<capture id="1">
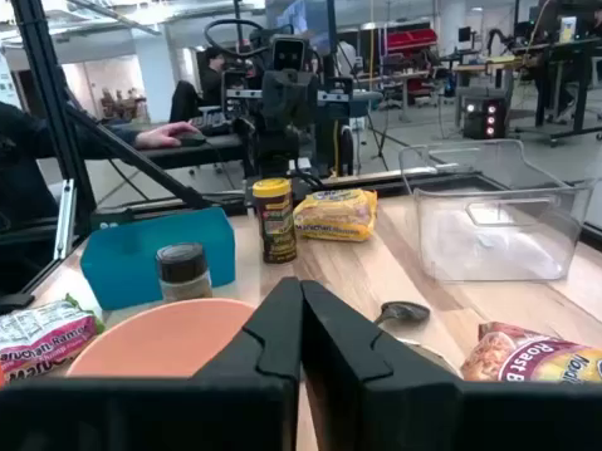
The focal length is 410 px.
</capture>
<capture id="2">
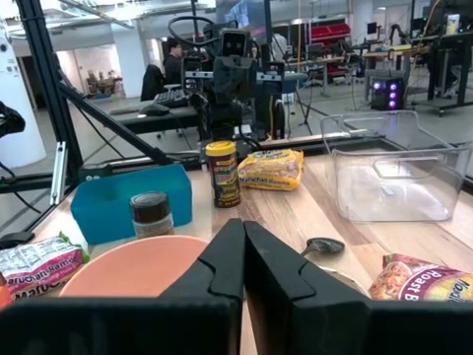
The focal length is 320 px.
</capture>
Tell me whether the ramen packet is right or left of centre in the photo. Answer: Right.
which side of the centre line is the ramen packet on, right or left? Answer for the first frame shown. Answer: Right.
